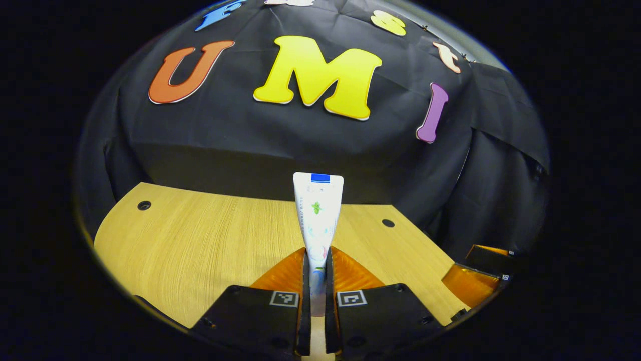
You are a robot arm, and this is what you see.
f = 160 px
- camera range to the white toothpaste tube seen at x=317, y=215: 0.123 m
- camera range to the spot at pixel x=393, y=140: 0.497 m
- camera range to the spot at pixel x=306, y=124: 0.415 m
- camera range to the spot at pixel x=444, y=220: 0.644 m
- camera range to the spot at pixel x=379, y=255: 0.354 m
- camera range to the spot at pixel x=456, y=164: 0.494 m
